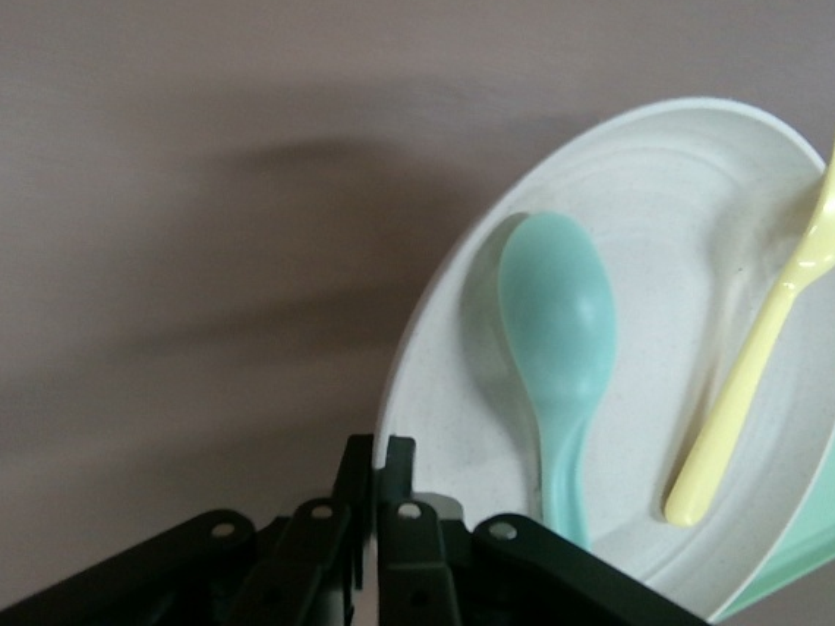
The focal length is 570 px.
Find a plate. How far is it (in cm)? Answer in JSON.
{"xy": [692, 192], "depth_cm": 17.7}
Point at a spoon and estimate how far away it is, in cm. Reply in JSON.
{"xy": [554, 292], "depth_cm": 15.1}
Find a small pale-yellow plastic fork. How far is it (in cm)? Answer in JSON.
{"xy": [828, 236], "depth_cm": 18.3}
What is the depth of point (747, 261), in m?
0.20
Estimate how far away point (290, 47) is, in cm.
22.3
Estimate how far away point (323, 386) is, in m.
0.26
